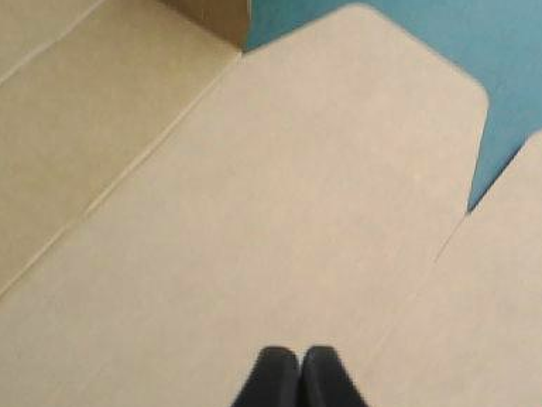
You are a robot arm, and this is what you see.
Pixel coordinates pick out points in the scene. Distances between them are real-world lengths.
| spatial distance the point at column 165, row 119 to the point at column 192, row 118 | 0.7 inches |
| spatial distance the point at column 282, row 313 to the point at column 438, row 279 | 4.0 inches |
| spatial distance the point at column 13, row 106 to the point at column 449, row 399 | 12.4 inches |
